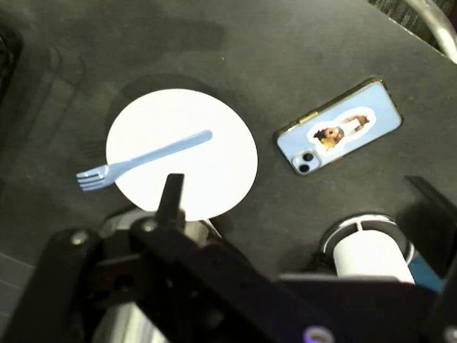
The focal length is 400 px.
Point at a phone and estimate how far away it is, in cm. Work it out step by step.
Position in the image: (358, 117)
Opposite edges: (284, 155), (391, 99)
Size in pixels = √((391 - 284)² + (155 - 99)²) = 121 px
Physical size ≈ 15.4 cm
Distance from the camera = focal length · physical size / size in pixels = 400 · 15.4 / 121 = 50.9 cm
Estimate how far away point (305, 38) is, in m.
0.489
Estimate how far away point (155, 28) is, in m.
0.498
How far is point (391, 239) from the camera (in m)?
0.590
